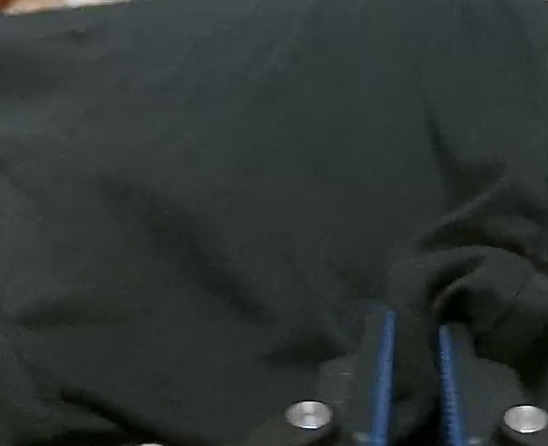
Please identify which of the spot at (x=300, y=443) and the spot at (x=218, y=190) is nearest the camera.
spot at (x=300, y=443)

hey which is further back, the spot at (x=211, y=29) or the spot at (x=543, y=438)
spot at (x=211, y=29)

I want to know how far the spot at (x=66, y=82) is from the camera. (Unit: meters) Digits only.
0.259

